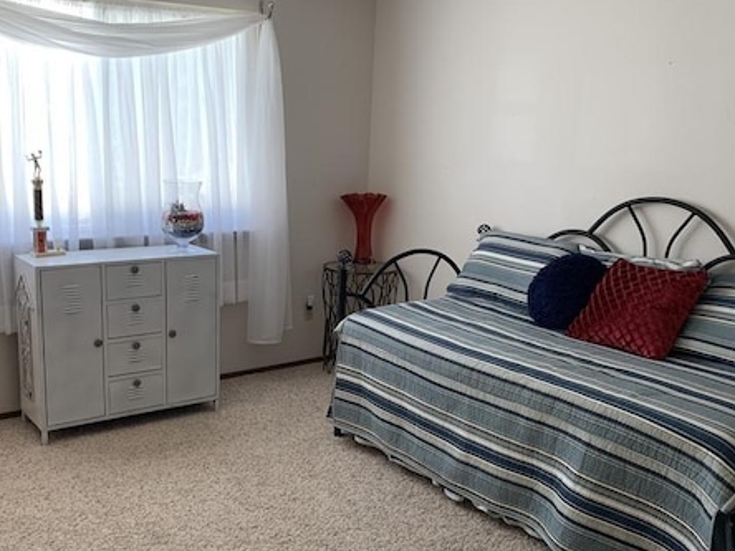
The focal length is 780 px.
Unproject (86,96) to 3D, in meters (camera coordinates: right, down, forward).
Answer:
(-1.38, -0.88, 3.78)

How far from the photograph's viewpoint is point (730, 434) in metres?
2.36

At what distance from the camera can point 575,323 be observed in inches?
132

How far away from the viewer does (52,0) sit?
12.0 feet

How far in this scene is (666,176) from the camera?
351cm

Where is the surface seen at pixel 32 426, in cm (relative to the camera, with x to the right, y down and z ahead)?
(-162, 73, 368)

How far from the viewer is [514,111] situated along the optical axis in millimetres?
4095

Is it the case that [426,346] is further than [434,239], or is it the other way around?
[434,239]

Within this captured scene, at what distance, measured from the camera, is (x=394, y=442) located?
340 centimetres

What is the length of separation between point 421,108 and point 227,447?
7.42 feet

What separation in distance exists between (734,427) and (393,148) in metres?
2.87

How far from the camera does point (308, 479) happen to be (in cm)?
329

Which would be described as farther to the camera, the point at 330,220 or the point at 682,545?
the point at 330,220

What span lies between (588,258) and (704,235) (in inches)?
18.8

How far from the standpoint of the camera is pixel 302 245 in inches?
187

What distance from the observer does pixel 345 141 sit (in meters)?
4.84

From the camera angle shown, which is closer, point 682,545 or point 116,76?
point 682,545

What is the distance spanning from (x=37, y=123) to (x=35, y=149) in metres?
0.13

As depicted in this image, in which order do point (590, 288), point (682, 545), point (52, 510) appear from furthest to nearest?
point (590, 288) → point (52, 510) → point (682, 545)

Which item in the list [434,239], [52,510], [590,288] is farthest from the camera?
[434,239]

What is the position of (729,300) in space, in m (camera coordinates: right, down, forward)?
(1.40, 0.10, 3.12)

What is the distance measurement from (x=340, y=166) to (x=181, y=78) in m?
1.18

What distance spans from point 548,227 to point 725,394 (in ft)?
4.95
